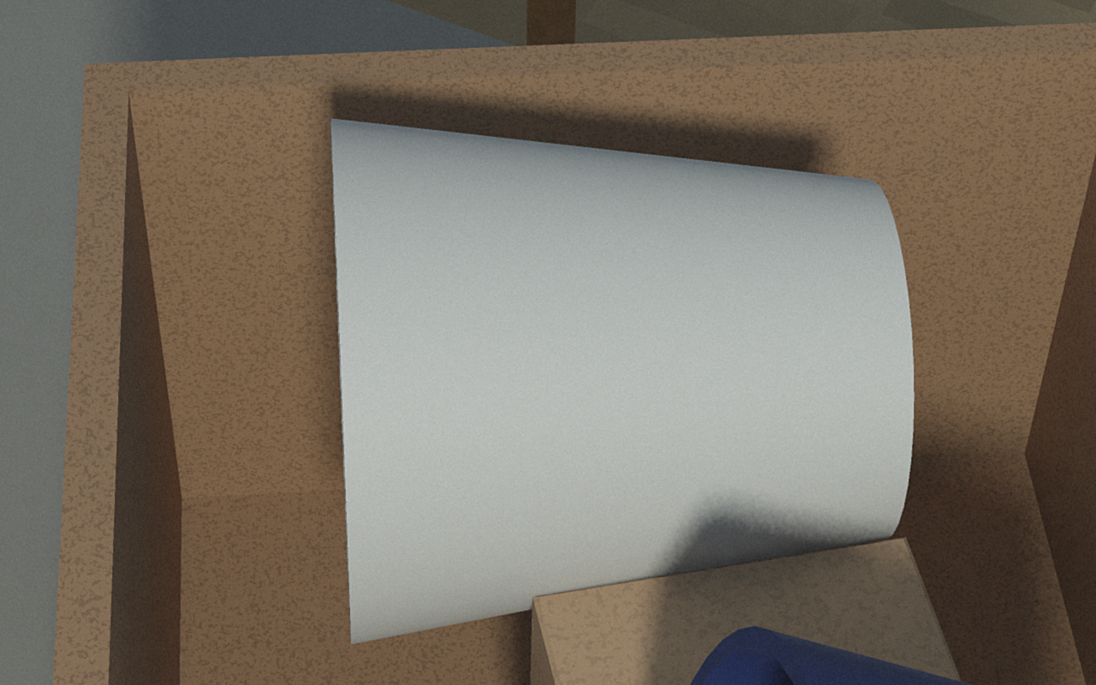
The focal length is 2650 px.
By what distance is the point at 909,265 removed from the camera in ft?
1.75

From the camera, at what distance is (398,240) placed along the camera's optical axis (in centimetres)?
41.2

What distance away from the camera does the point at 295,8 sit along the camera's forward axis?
68.1cm

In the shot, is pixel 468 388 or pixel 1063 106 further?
pixel 1063 106

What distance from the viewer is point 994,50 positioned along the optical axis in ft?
1.62

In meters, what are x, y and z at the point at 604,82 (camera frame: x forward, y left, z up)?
(0.489, -0.011, 0.048)

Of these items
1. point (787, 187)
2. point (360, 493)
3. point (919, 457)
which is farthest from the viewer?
point (919, 457)

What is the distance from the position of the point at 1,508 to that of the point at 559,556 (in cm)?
18.7

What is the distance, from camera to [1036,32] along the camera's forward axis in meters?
0.50

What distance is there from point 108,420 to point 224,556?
133 millimetres

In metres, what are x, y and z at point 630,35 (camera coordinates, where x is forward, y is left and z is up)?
(1.691, -0.053, 0.196)

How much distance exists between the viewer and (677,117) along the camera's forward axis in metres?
0.50

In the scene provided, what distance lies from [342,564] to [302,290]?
66mm

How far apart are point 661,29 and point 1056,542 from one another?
116.4 centimetres

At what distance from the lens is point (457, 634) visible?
0.55 m

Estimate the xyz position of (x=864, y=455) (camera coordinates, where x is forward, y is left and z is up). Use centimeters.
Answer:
(42.7, -5.1, -1.8)

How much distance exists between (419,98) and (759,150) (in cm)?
6.7

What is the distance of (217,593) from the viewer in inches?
21.68

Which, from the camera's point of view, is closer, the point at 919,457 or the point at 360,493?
the point at 360,493

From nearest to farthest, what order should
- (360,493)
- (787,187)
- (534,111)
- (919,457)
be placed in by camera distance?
(360,493) < (787,187) < (534,111) < (919,457)

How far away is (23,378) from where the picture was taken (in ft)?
1.95

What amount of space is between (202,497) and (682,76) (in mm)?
151

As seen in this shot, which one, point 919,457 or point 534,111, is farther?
point 919,457
